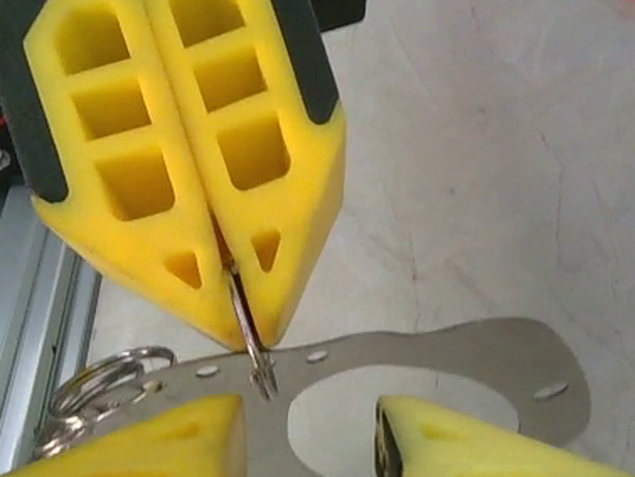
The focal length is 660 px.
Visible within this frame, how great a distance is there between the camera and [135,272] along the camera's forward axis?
10.0cm

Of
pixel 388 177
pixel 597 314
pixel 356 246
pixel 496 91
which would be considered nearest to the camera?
pixel 597 314

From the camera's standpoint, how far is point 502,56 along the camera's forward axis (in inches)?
15.42

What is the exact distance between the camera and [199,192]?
3.97 inches

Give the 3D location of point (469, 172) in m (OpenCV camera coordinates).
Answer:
(0.079, -0.035, 0.345)

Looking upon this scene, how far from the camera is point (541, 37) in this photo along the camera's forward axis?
0.398m

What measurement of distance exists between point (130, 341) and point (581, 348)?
0.649 ft

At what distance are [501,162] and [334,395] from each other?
0.498ft

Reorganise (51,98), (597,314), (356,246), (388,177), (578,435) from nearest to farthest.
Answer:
(51,98), (578,435), (597,314), (356,246), (388,177)

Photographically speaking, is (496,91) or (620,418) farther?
(496,91)

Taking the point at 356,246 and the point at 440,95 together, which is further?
the point at 440,95

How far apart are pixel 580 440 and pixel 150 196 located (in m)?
0.225

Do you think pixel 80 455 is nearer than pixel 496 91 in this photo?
Yes

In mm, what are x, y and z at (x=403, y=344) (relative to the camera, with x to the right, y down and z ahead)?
(37, 46, 294)

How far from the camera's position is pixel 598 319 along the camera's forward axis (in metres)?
0.296

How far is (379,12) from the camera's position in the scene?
42.1 centimetres

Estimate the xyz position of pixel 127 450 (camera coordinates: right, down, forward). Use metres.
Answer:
(-0.021, 0.024, 0.076)

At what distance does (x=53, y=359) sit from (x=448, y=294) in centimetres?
18.3

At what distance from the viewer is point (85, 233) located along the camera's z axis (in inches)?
3.90

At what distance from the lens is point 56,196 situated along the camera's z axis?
9.9cm

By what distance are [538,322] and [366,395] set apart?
80 mm

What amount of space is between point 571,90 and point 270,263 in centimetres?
32.1

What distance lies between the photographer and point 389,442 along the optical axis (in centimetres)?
8.2
